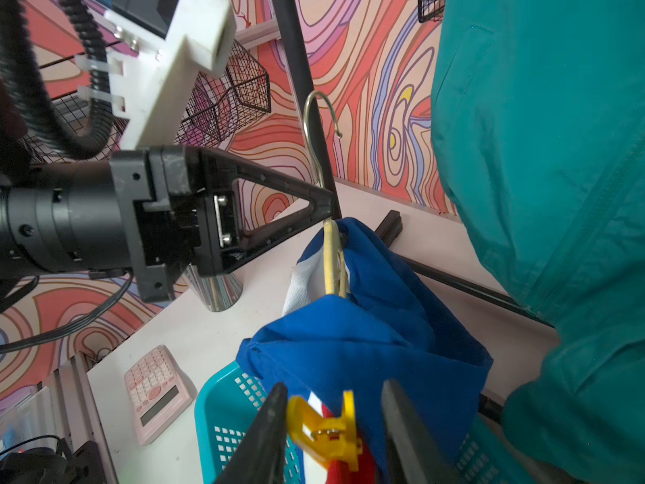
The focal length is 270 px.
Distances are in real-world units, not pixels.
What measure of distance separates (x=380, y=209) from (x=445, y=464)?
654 mm

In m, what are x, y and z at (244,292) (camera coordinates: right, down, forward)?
(-0.167, 0.102, 0.597)

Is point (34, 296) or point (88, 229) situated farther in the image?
point (34, 296)

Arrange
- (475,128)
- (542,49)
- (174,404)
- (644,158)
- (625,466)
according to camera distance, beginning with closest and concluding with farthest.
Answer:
(625,466) → (644,158) → (542,49) → (475,128) → (174,404)

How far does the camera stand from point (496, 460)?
242 mm

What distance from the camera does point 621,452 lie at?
0.359 feet

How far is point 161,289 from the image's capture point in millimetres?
140

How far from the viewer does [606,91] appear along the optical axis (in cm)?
15.2

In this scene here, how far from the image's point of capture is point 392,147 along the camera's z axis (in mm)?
661

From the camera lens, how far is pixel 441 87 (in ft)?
0.78

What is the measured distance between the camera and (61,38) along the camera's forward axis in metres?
0.43

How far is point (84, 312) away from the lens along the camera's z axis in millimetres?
573

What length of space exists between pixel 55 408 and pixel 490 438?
2.287 feet

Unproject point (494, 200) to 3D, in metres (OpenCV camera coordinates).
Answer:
(0.150, -0.034, 0.229)

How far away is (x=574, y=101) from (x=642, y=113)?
0.04 m

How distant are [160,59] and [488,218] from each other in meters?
0.27

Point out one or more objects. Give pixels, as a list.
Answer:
- blue jacket (358, 335)
- cream hanger (331, 255)
- yellow clothespin (323, 432)

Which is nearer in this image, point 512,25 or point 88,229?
point 88,229
